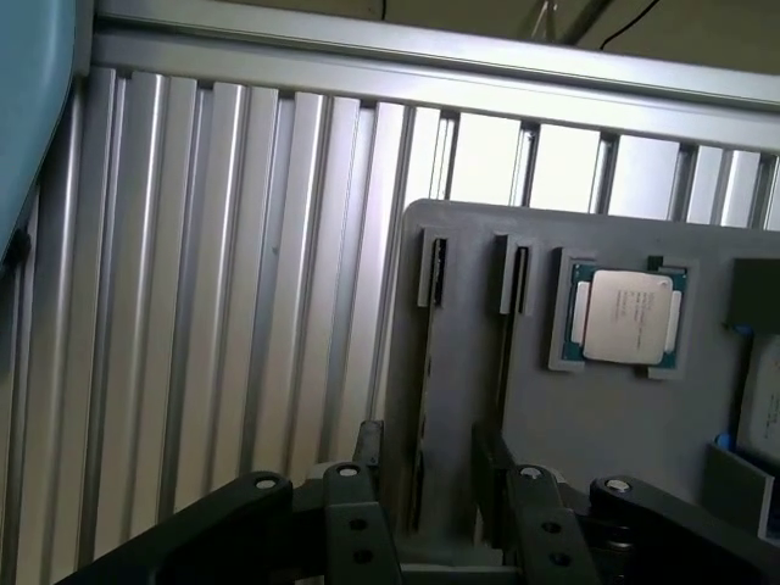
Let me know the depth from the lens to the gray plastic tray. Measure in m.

0.235 metres

